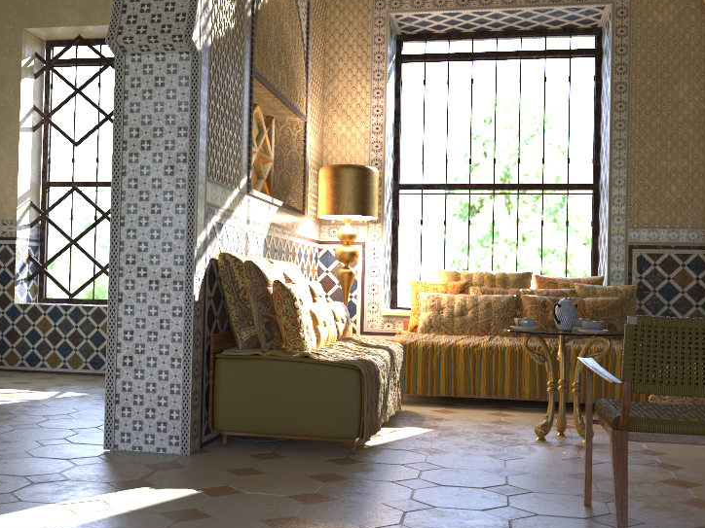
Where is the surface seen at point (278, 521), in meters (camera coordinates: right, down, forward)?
(-0.42, 1.44, 4.78)

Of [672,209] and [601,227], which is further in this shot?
[601,227]

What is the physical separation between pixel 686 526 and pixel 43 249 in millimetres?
10344

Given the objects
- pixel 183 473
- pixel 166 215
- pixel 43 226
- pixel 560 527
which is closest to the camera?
pixel 560 527

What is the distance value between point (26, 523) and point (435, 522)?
2.25 m

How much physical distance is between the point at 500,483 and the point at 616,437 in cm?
132

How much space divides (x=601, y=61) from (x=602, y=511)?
321 inches

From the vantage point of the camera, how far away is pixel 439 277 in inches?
438

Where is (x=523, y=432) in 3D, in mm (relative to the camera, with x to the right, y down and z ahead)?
(1603, 1585, 8179)

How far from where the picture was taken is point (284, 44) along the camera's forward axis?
934cm

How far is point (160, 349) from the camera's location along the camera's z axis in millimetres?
6576

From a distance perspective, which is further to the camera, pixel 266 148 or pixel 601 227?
pixel 601 227

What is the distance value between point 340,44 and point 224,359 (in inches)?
237

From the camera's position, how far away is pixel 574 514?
516cm

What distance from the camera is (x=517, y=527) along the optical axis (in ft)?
15.9

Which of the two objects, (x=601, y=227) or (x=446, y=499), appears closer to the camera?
(x=446, y=499)

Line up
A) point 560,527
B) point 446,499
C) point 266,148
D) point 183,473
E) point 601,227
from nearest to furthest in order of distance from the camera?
point 560,527
point 446,499
point 183,473
point 266,148
point 601,227

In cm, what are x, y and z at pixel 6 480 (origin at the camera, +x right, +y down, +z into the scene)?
(-226, 142, 552)

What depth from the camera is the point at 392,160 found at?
12.2m

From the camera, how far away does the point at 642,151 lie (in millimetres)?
10900

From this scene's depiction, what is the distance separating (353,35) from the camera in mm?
11533

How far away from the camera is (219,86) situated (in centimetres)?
719

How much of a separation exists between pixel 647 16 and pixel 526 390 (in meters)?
4.99
